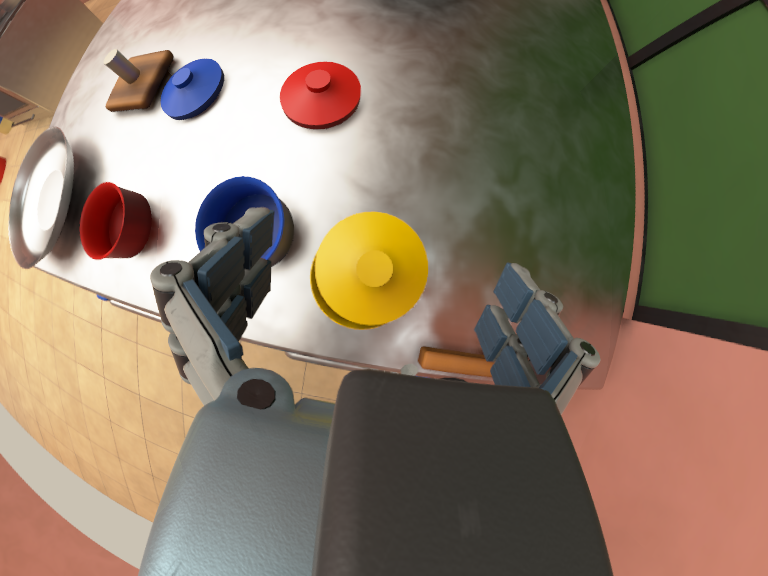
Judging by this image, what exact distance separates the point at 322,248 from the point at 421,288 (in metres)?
0.092

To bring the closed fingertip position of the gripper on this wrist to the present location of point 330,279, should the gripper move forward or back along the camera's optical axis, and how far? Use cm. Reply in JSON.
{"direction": "forward", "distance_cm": 8.9}

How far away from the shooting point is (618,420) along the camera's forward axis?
1.223 ft

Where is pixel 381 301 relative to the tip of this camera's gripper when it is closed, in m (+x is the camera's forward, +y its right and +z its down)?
(0.091, -0.003, 0.018)

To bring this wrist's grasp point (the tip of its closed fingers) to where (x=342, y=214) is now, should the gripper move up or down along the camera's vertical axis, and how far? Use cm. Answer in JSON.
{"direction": "up", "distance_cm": 7.4}

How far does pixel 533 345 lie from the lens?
110mm

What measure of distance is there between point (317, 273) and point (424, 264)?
9.2cm

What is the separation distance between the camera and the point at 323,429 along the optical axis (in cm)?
4.6

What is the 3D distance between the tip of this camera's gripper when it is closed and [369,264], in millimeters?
73

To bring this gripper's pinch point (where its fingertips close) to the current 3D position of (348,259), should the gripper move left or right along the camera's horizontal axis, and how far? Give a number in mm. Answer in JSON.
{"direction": "left", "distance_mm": 29}

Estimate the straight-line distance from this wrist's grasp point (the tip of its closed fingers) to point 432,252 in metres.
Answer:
0.185

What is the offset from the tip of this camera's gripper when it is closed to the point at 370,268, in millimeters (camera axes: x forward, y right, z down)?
(71, -11, -8)

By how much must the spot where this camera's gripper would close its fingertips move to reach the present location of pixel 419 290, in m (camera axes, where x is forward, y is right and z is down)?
(0.101, 0.030, 0.009)

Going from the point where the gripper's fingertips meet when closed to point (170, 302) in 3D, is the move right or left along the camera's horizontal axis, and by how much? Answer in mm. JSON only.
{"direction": "left", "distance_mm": 64}

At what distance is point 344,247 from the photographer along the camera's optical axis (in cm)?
23.4

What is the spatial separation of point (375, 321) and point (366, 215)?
0.091 metres

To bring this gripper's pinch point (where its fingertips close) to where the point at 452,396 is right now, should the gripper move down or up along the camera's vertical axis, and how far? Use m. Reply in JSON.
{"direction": "down", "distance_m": 0.019}

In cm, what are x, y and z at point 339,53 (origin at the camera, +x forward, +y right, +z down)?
(29.1, -5.8, -30.7)

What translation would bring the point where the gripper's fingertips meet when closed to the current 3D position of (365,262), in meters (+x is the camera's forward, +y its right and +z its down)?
(0.070, -0.015, -0.013)

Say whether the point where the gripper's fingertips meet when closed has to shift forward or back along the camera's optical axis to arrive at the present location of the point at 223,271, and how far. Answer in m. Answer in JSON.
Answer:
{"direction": "back", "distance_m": 0.061}
